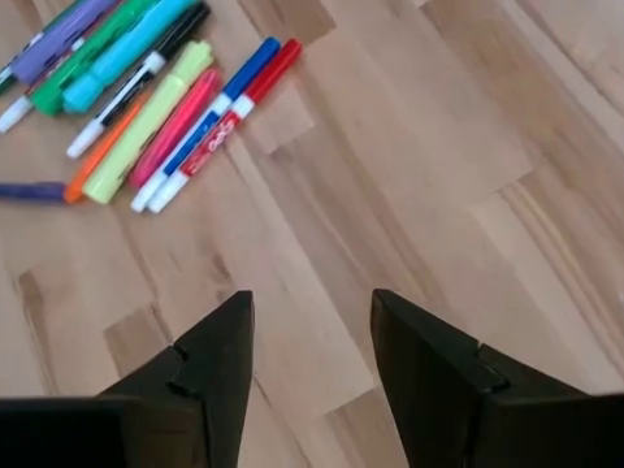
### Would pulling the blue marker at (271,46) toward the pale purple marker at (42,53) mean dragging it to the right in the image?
no

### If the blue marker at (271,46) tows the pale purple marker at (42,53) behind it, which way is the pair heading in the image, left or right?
right

